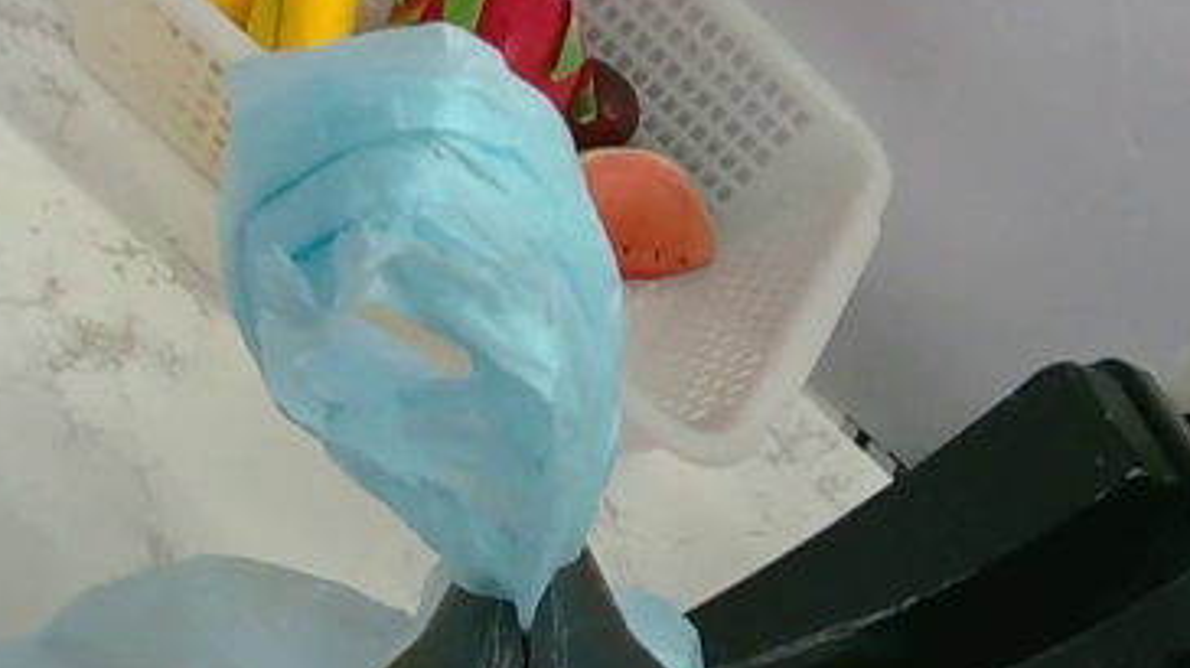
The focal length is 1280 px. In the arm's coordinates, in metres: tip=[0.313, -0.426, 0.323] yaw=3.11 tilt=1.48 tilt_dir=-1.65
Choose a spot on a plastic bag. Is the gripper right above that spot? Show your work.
Plastic bag: at (425, 281)
Where the gripper would land: (526, 561)
Error right in the image ≈ -0.027 m
Error up in the image ≈ 0.011 m
Image right, in the arm's axes = (cos(yaw), sin(yaw)) = (cos(3.11), sin(3.11)) = (-1.000, 0.032)
Image up, in the arm's axes = (-sin(yaw), cos(yaw)) = (-0.032, -1.000)
Move = error right × image right + error up × image up = -0.027 × (-1.000, 0.032) + 0.011 × (-0.032, -1.000) = (0.027, -0.012) m
New position = tip + move = (0.313, -0.426) + (0.027, -0.012) = (0.340, -0.438) m
Distance to move = √(0.027² + (-0.012)²) = 0.030 m
Lined up (within 0.02 m)? 0.030 ≥ 0.02, so no
